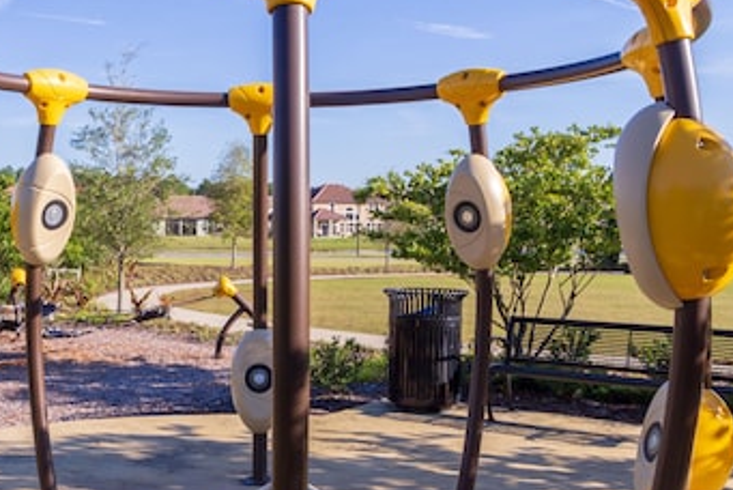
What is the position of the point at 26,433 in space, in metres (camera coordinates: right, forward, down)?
(-2.99, 7.26, 1.67)

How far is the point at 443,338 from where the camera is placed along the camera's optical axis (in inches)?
340

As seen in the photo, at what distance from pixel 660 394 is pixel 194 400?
6183mm

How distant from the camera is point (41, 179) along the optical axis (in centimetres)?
506

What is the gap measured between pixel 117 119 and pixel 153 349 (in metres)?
6.26

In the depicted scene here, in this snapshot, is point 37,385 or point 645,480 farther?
point 37,385

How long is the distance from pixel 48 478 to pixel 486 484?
117 inches

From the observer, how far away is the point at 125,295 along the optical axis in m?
21.2

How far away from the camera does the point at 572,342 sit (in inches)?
375

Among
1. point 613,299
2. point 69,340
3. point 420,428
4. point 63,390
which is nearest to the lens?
point 420,428

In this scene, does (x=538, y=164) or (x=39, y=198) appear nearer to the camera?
(x=39, y=198)

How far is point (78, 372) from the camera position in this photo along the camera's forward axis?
429 inches

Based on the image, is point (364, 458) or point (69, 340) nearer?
point (364, 458)

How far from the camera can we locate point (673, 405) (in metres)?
3.12

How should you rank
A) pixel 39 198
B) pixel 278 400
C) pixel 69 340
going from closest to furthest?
1. pixel 278 400
2. pixel 39 198
3. pixel 69 340

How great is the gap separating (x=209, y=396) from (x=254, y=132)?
458 cm

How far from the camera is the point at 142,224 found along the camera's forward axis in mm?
17079

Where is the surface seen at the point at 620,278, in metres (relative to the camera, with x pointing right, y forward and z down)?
(9.87, 35.81, 1.33)

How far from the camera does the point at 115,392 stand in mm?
9630

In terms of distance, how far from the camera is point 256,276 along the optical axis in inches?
218

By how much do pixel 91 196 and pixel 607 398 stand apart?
1142 centimetres

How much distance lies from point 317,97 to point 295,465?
12.2 feet

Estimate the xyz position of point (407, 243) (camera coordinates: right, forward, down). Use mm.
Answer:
(454, 10204, -11)
